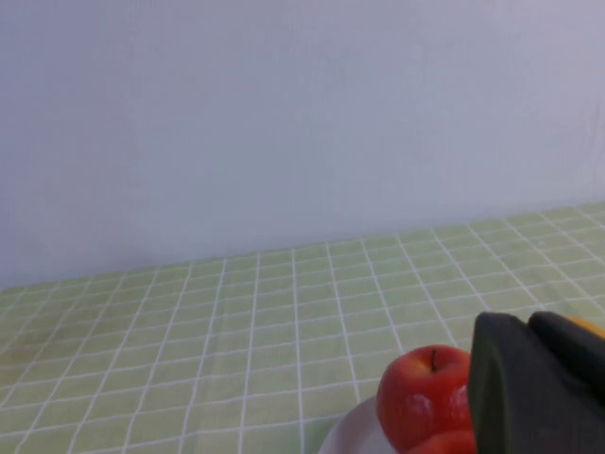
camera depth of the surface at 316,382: 492 mm.
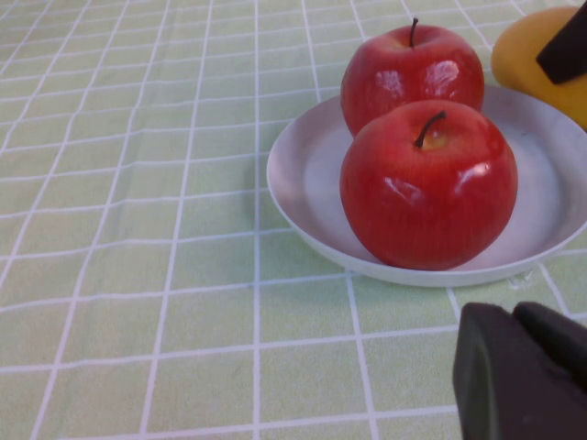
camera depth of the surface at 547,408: 71 mm.
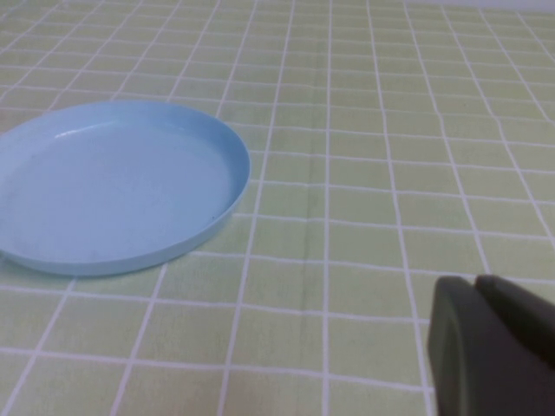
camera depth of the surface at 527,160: 425 mm.
